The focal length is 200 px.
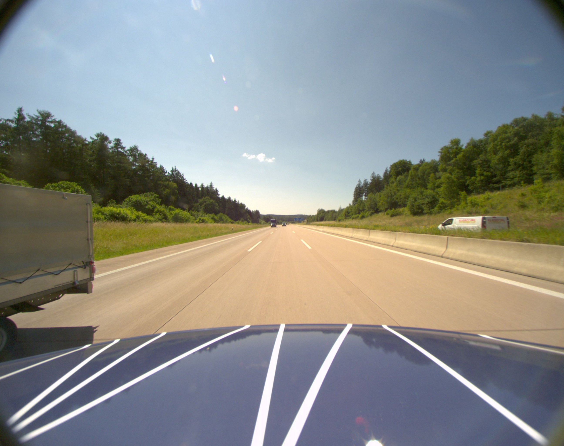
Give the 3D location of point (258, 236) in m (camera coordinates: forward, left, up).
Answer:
(25.10, 3.12, -1.38)

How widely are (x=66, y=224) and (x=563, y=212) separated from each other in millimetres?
42002

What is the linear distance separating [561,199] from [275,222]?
211 ft

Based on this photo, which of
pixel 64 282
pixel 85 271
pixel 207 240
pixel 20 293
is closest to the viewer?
pixel 20 293

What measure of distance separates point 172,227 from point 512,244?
28.9m

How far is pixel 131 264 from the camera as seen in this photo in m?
8.77

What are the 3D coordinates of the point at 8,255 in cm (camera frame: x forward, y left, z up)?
(234, 325, -36)

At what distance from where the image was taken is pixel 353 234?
1806 cm

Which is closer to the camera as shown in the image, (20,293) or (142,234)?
(20,293)

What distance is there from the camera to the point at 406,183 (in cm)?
7008

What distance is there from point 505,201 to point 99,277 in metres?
50.1

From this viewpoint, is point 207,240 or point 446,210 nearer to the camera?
point 207,240

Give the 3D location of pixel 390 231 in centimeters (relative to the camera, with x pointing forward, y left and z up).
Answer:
(1213, -660, -38)

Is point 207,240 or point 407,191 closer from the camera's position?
point 207,240

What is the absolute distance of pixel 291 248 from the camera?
40.8 ft

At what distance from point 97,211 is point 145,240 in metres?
15.8

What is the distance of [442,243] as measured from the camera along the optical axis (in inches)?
308

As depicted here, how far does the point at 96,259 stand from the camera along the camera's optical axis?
3.40 m

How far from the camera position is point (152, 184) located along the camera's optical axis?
72.7m

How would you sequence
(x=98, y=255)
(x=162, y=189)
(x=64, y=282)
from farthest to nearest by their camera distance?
(x=162, y=189) → (x=98, y=255) → (x=64, y=282)

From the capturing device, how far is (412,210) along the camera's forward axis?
178ft

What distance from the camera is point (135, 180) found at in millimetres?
65528

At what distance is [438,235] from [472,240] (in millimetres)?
1533
